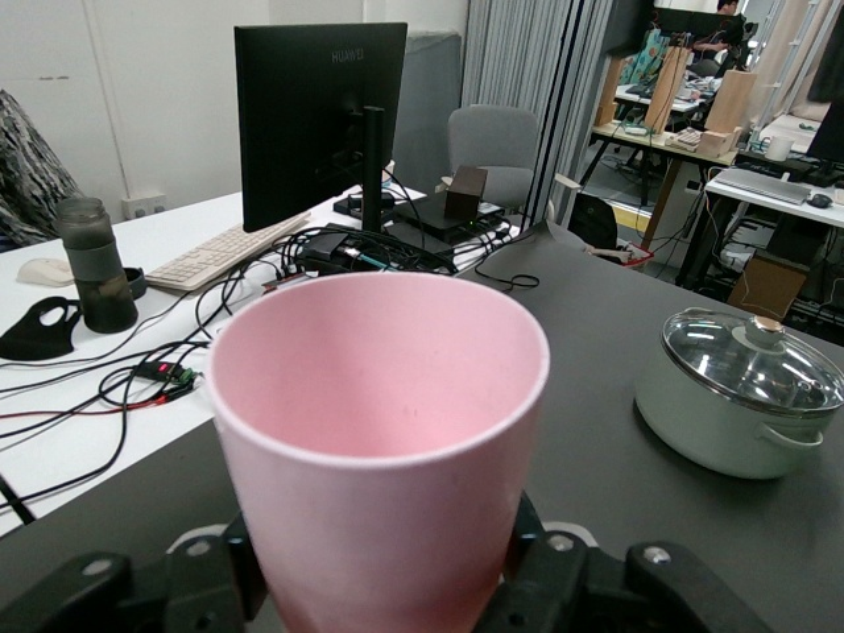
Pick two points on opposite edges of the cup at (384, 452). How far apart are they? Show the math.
Actual size ≈ 5.8 cm
Endpoints: (224, 452), (530, 452)
Apparent size = 530 - 224 = 306 px
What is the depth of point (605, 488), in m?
0.68
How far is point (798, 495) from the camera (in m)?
0.70
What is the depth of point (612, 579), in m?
0.11
